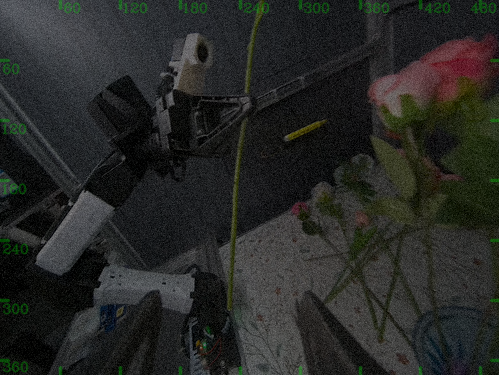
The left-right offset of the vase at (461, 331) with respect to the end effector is 24.1 cm right.
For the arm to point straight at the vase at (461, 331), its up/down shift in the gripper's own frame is 14.0 cm down.
